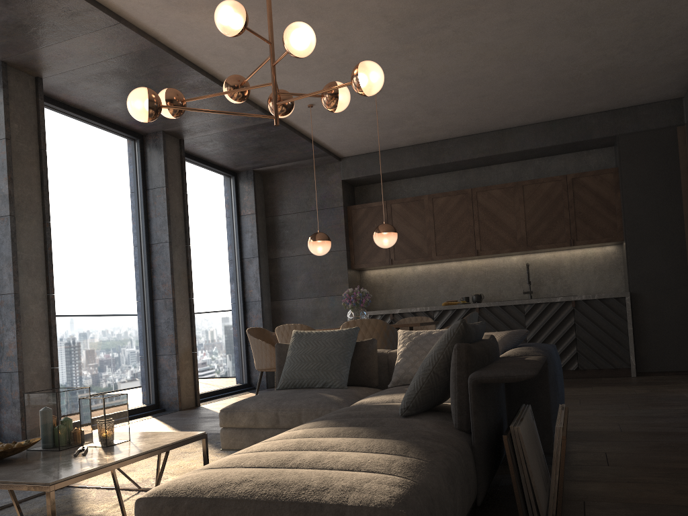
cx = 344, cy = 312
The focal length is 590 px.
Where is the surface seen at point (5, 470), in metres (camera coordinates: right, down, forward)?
(-1.30, 0.61, 2.28)

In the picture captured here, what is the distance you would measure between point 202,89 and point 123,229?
67.1 inches

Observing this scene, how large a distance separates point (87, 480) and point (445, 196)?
18.6 feet

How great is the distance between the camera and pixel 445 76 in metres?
5.55

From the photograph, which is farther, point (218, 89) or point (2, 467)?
point (218, 89)

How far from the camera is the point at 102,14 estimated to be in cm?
403

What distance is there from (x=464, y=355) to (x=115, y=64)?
13.1 feet

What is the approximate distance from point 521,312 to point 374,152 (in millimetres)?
2833

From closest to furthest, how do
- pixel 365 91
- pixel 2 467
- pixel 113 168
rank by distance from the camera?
pixel 2 467 → pixel 365 91 → pixel 113 168

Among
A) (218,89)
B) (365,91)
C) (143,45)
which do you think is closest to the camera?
(365,91)

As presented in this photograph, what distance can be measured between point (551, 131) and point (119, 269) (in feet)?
16.9

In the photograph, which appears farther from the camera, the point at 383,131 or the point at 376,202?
the point at 376,202

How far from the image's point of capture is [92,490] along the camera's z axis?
3.09 m

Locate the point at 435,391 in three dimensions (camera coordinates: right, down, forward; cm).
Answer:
(40, 34, 257)

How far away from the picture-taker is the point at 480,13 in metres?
4.44

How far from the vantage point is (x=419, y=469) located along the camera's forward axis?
5.83 ft

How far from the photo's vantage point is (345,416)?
2701mm

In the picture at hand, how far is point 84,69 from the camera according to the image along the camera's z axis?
483cm

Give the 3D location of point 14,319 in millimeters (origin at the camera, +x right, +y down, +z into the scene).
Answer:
(-2519, 54, 4535)

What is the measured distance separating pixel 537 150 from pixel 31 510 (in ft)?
21.3

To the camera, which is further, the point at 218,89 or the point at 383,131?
the point at 383,131

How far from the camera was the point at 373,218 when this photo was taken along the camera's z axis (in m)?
8.01

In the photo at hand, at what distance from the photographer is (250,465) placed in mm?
1873
